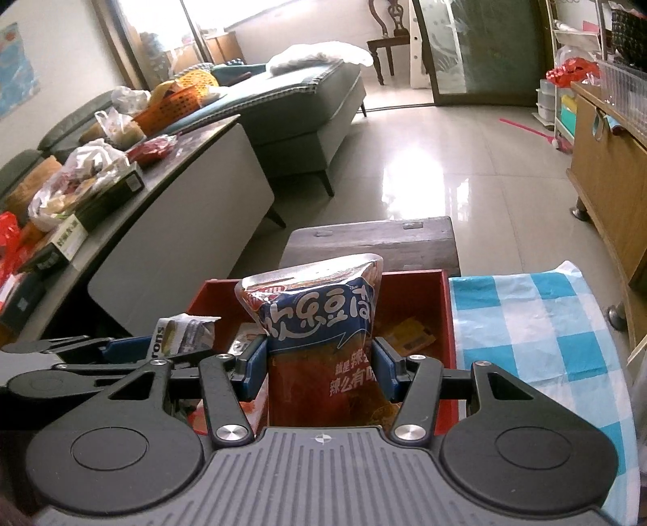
the spot at pixel column 491, row 47 camera depth (centimetres): 111.4
distance between the spot at pixel column 491, row 47 and the spot at pixel column 282, row 224 (centimetres): 152.9
depth at the spot at pixel column 525, row 93 (centimetres): 120.1
Euclidean the spot at pixel column 425, row 417–the spot at pixel column 100, row 119 (centimetres): 172.2
camera range to the spot at pixel column 282, row 224 (centimetres): 97.1
point-to-point distance the spot at pixel column 525, row 93–the spot at pixel column 481, row 208 (centimetres): 116.2
farther from viewpoint the spot at pixel column 425, row 417 vs the spot at pixel column 481, row 208: spot at pixel column 481, row 208
